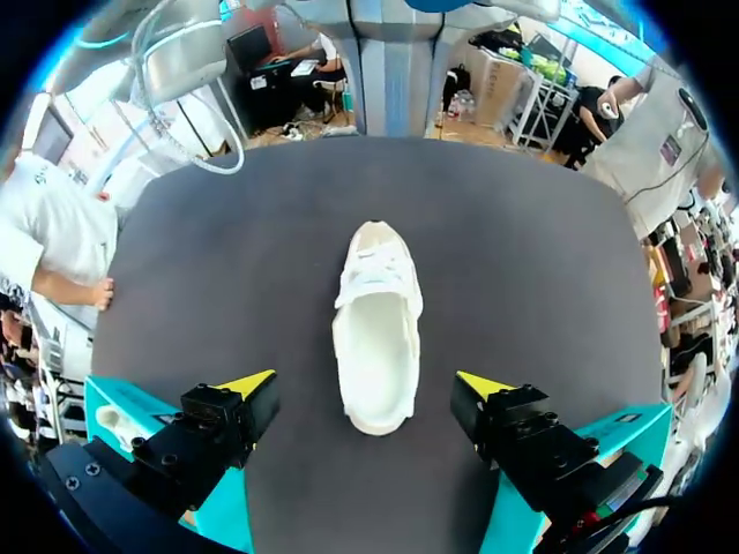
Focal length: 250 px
Query: Which one is closer to the lens, the spot at [485, 312] or the spot at [417, 446], in this image?
a. the spot at [485, 312]
b. the spot at [417, 446]
Result: b
Query: From the camera's point of view, is the spot at [527, 301] more than 17 cm away?
a. No
b. Yes
Result: b
Query: From where the camera stands, is the spot at [551, 151] or the spot at [529, 361] closer?
a. the spot at [551, 151]
b. the spot at [529, 361]
Result: b
